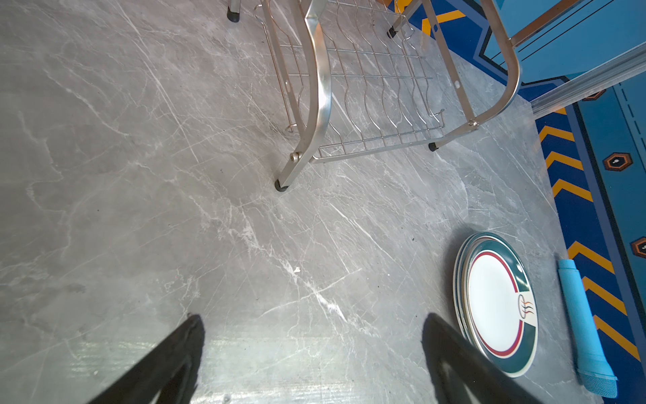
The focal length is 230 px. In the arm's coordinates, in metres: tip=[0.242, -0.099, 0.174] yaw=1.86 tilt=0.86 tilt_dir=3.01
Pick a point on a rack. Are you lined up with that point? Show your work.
Rack: pixel (321, 88)
Where the gripper would land if lowered straight down: (245, 295)
Offset right in the picture ≈ 0.016 m
Offset up in the picture ≈ 0.133 m
Picture right, in the arm's axes = (cos(yaw), sin(yaw)) = (cos(1.86), sin(1.86)) = (-0.285, 0.958)
Picture up, in the arm's axes = (-sin(yaw), cos(yaw)) = (-0.958, -0.285)
Move = offset right × picture right + offset up × picture up = 0.016 × (-0.285, 0.958) + 0.133 × (-0.958, -0.285) = (-0.132, -0.023) m
New position = tip + move = (0.242, -0.099) + (-0.132, -0.023) = (0.110, -0.122) m
Distance to move = √((-0.132)² + (-0.023)²) = 0.134 m
Lined up (within 0.02 m)? 0.134 ≥ 0.02, so no
